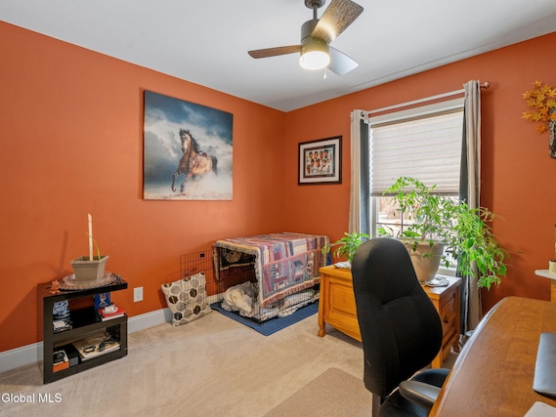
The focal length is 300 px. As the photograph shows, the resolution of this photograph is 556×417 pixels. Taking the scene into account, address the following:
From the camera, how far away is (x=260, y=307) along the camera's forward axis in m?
2.91

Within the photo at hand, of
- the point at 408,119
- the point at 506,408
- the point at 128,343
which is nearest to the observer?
the point at 506,408

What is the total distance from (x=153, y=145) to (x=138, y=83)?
22.8 inches

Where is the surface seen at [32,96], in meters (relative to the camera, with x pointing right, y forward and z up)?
(-1.86, 2.23, 0.85)

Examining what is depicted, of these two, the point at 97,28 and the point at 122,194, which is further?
the point at 122,194

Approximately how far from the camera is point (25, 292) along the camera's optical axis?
2.22 m

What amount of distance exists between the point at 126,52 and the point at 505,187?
3.38 meters

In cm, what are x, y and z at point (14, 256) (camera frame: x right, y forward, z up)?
(-194, 216, -35)

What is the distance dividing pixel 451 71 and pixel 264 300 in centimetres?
275

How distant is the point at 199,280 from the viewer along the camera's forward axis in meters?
3.16

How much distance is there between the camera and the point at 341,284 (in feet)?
8.46

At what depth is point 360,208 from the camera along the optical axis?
324 cm

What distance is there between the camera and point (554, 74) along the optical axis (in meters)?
2.24

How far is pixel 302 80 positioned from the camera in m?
3.15

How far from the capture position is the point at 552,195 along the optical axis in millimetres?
2236

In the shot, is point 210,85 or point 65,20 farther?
point 210,85

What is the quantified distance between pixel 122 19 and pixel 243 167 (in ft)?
6.33

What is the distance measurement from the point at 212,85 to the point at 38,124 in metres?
1.67

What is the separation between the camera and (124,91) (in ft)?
8.85

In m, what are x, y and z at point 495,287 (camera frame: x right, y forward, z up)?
(1.80, 2.48, -0.65)

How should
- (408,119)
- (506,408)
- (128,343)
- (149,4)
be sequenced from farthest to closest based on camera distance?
(408,119), (128,343), (149,4), (506,408)

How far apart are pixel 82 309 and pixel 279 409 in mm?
1819
